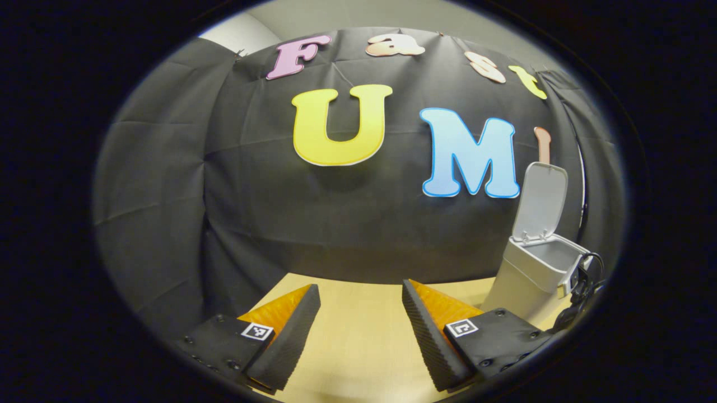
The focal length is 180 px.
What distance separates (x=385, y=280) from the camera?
58.3cm

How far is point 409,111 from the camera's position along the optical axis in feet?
1.58

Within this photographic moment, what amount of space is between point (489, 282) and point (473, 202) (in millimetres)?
392

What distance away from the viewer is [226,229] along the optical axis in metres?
0.66

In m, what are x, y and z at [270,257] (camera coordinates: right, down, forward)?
(-0.359, 0.237, 0.642)

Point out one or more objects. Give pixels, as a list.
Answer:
- bin (529, 277)

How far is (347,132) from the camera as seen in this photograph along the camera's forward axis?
526 mm

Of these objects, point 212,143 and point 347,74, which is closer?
point 347,74

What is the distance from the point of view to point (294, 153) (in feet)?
1.81

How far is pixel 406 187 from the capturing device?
0.52m

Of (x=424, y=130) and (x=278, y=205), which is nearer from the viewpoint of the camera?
(x=424, y=130)

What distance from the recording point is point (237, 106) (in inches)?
22.34

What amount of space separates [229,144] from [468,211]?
3.199 feet

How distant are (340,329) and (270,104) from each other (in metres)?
0.91

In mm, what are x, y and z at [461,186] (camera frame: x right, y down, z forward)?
(320, -71, 491)

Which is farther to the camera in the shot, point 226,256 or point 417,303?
point 226,256

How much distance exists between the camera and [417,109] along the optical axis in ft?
1.57

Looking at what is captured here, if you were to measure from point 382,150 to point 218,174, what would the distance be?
0.72m
